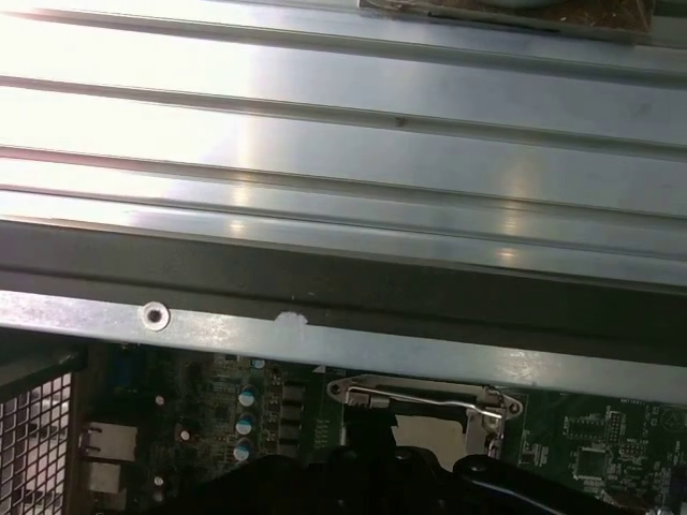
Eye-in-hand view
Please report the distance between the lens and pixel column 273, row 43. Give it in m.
0.236 m
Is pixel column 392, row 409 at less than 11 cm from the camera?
no
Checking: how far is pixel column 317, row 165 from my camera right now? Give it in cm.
24.7 cm
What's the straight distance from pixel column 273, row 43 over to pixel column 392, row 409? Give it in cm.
21.0 cm
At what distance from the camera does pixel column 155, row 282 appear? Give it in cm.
7.1 cm
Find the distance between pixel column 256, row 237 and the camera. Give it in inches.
9.9 in
